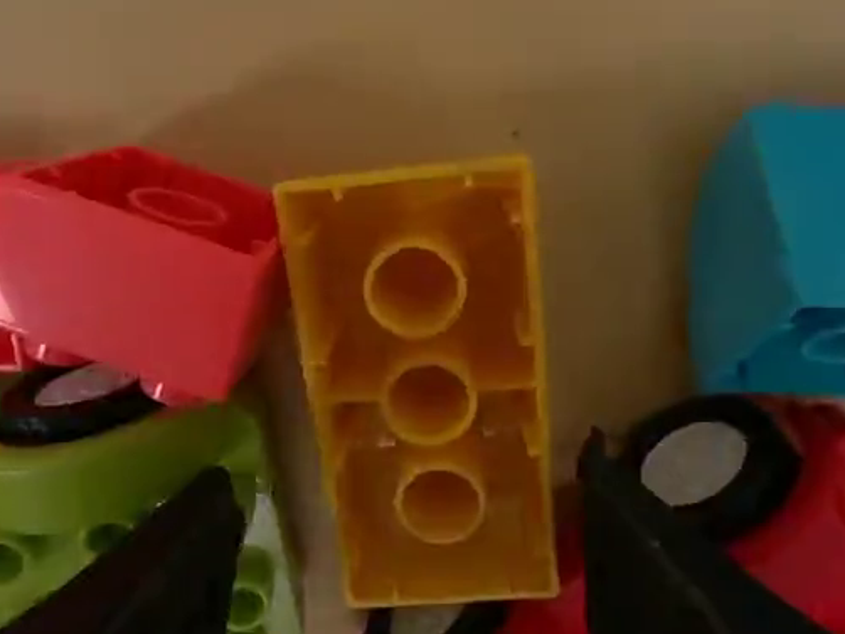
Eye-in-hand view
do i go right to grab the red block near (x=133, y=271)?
No.
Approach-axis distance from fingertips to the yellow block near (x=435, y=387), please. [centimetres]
0.6 centimetres.
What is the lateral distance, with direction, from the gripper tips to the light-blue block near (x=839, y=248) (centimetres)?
5.1 centimetres right.
